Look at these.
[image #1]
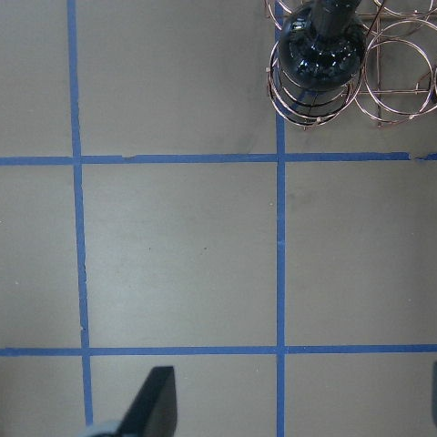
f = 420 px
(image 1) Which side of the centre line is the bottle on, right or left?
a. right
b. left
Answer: a
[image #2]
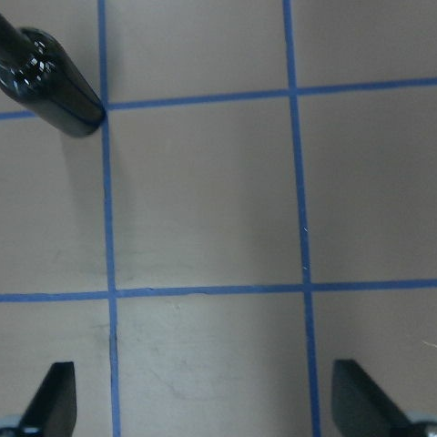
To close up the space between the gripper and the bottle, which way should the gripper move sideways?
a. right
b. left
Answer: b
